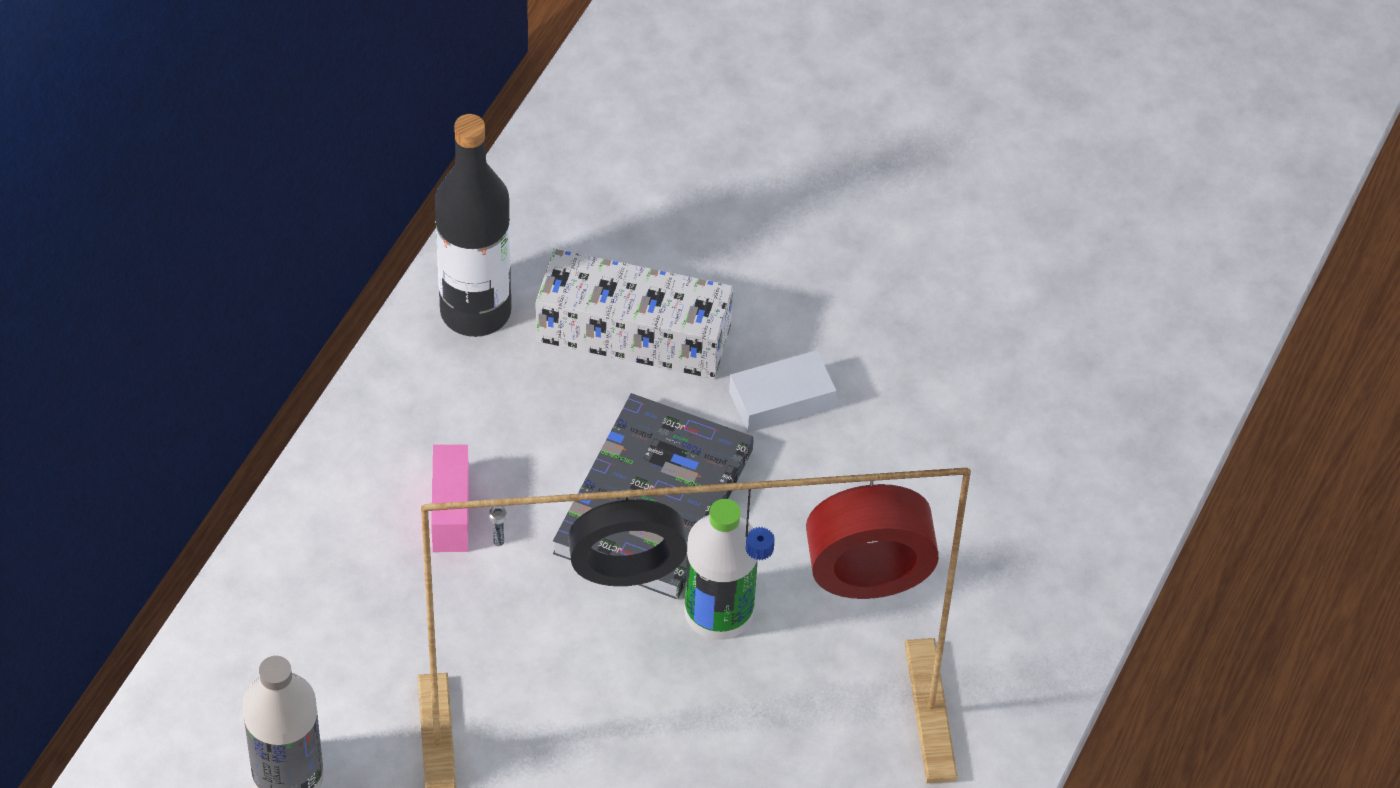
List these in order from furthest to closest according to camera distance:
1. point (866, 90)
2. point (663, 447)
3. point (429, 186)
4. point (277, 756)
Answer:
point (429, 186), point (866, 90), point (663, 447), point (277, 756)

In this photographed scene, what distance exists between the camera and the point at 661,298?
3.874 meters

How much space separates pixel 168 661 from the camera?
12.074ft

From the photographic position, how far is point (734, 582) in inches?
142.99

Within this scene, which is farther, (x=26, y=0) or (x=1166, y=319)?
(x=1166, y=319)

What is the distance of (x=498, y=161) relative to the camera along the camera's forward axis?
406.5 cm

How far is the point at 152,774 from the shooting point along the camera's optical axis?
3.605 m

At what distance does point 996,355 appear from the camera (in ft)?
12.895

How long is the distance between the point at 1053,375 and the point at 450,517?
0.666m

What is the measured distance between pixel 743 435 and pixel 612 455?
0.137 m

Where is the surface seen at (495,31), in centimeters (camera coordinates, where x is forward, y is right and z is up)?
(503.3, -27.7, 49.1)

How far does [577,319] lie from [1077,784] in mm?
1038

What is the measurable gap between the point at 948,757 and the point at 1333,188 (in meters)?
0.862

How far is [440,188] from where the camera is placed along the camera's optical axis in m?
3.784

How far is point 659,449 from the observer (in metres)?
3.817

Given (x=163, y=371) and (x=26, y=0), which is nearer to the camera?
(x=26, y=0)

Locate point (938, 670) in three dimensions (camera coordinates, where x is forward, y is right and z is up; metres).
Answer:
(3.601, 0.231, -0.268)
